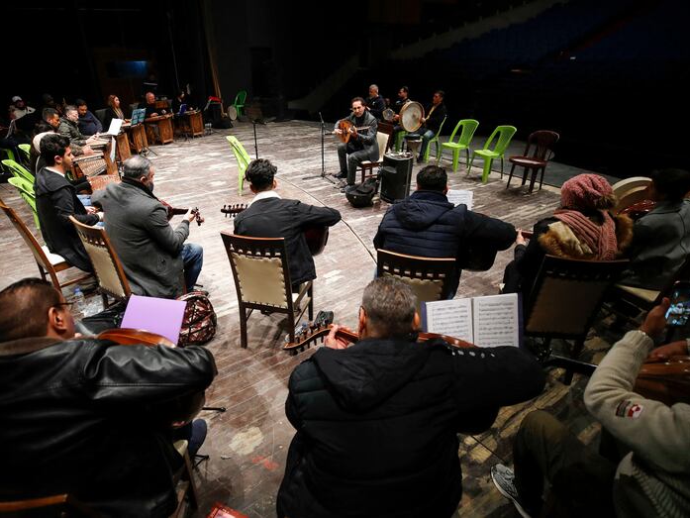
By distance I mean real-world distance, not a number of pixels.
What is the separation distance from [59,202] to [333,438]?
305cm

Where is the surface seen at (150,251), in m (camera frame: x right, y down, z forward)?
(-1.40, -0.06, 2.74)

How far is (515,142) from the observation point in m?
9.97

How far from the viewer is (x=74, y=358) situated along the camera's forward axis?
3.71 ft

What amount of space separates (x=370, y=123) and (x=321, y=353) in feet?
19.2

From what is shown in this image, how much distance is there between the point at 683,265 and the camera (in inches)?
98.1

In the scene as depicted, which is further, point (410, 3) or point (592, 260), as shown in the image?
point (410, 3)

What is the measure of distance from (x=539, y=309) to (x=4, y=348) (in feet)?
8.69

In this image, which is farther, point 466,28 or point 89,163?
point 466,28

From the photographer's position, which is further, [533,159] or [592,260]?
[533,159]

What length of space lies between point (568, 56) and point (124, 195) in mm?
10483

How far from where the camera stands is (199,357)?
4.38 ft

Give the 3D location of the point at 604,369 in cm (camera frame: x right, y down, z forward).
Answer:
(87, 37, 133)

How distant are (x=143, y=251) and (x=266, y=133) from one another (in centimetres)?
876

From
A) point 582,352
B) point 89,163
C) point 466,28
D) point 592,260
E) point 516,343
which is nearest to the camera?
point 516,343

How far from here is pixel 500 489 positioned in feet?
6.46

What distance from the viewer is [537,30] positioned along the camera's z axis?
1015cm

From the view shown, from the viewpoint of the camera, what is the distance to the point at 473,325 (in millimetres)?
1828

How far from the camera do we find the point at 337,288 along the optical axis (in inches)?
145

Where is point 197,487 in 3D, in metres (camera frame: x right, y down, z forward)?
(-0.77, 1.19, 1.98)

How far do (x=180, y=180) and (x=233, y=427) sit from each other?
5.32m

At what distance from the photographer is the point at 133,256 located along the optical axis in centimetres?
271

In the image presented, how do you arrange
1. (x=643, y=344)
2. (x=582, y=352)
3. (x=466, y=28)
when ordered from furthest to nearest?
(x=466, y=28), (x=582, y=352), (x=643, y=344)
